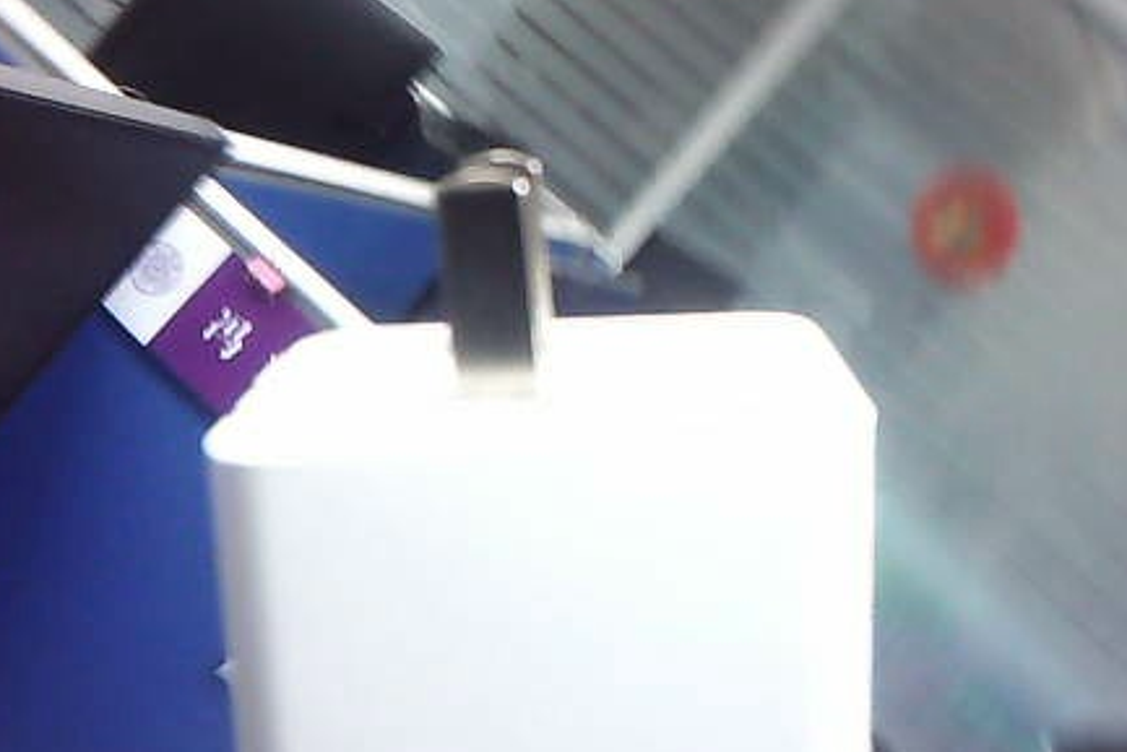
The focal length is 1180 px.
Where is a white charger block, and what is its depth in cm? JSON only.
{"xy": [553, 631], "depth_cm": 8.6}
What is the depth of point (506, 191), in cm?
8.9
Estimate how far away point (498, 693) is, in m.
0.087
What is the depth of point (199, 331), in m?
0.727
